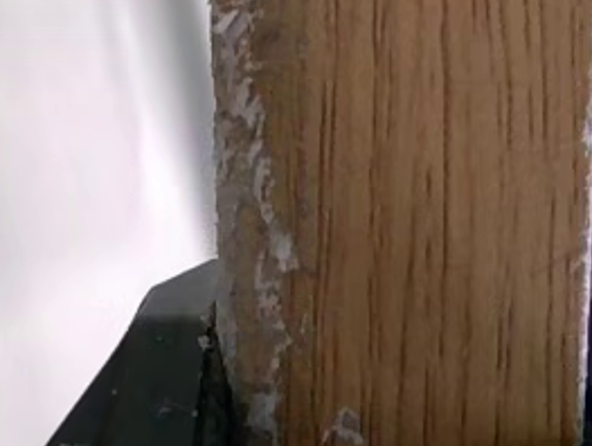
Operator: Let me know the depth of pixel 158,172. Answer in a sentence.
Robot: The camera is separated from pixel 158,172 by 263 mm.
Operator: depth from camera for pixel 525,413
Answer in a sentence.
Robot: The range from the camera to pixel 525,413 is 65 mm.
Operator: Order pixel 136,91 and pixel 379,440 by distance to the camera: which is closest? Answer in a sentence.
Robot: Of pixel 136,91 and pixel 379,440, the one in front from the camera's view is pixel 379,440.
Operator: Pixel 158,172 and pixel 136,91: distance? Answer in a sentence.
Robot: distance from pixel 158,172 to pixel 136,91 is roughly 25 mm
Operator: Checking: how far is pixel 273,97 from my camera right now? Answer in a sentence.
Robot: Looking through the camera, pixel 273,97 is about 64 mm away.
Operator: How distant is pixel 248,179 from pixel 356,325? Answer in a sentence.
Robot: The actual distance between pixel 356,325 and pixel 248,179 is close to 13 mm.
